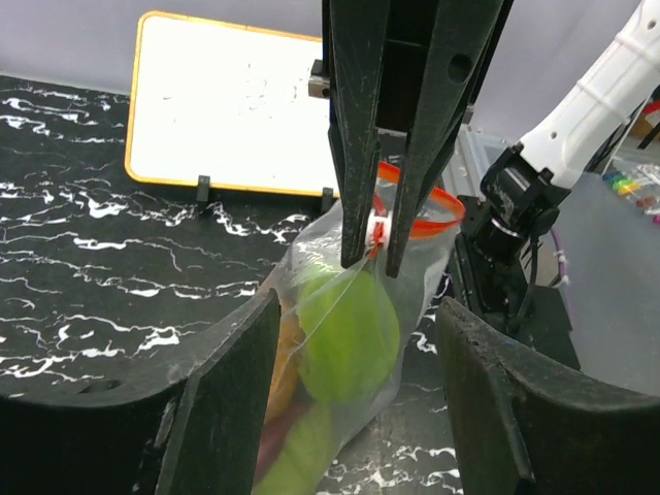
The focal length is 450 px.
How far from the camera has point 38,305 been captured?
1.424ft

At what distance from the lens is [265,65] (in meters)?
0.567

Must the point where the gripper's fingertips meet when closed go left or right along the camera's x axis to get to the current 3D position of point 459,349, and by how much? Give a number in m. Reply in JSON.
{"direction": "right", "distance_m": 0.024}

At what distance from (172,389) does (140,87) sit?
1.779ft

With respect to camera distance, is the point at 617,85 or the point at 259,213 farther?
the point at 259,213

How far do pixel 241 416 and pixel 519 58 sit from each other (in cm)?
73.2

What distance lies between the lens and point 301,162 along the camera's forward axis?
1.836 ft

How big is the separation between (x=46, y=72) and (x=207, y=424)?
76.5cm

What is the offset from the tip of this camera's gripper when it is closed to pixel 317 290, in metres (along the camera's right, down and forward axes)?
(-0.014, -0.003, 0.033)

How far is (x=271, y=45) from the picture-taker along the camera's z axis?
570 mm

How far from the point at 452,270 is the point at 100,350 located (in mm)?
388

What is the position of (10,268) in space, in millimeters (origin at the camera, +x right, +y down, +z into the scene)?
(-313, 21, 457)

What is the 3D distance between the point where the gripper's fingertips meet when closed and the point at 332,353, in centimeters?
4.5

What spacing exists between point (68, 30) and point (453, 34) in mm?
711

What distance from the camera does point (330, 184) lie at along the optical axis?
562 mm

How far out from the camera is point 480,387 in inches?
3.60

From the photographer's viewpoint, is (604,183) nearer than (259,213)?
No

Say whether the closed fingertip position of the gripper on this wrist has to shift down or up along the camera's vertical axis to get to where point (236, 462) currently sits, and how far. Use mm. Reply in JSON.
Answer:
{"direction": "down", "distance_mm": 32}

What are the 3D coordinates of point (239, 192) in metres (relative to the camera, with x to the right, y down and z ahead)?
(-0.113, -0.070, 0.577)

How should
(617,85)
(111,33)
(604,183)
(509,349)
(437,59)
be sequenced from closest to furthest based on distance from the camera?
(509,349) < (437,59) < (617,85) < (111,33) < (604,183)

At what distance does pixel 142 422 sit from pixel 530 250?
0.558m

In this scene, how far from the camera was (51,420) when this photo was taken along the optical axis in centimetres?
4.7

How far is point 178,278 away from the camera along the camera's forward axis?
0.479 meters

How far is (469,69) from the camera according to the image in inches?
5.92

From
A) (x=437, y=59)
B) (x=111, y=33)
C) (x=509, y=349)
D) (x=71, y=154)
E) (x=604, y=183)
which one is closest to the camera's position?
(x=509, y=349)

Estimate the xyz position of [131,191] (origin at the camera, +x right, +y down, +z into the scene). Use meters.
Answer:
(-0.236, -0.067, 0.550)

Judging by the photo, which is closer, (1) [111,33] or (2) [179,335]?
(2) [179,335]
